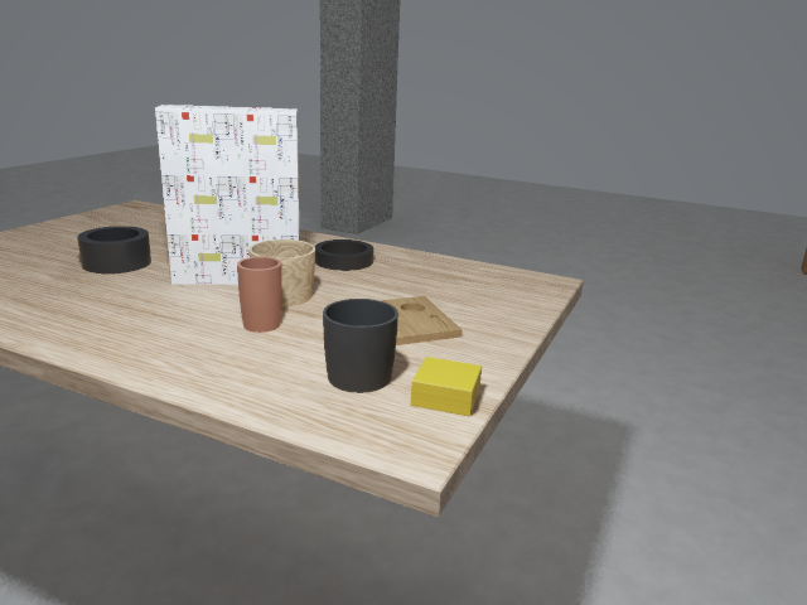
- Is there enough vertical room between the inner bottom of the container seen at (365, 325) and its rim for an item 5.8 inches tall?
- No
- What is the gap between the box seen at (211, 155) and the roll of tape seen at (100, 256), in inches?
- 2.6 inches
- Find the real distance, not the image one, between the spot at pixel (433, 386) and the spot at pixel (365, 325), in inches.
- 5.0 inches
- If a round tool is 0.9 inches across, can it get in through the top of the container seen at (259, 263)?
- Yes
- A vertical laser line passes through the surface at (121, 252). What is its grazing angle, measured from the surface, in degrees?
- 0 degrees
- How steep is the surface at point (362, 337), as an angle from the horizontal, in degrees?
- 89 degrees
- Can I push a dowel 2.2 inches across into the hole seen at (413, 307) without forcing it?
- No
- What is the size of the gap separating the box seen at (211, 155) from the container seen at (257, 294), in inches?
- 5.0 inches
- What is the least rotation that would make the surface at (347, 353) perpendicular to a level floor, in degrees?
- 3 degrees
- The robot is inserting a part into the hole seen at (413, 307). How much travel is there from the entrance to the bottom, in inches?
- 0.4 inches
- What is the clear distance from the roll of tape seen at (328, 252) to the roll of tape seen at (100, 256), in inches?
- 10.4 inches
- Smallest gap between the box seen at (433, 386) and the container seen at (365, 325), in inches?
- 1.3 inches
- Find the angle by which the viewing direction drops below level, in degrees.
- 22 degrees
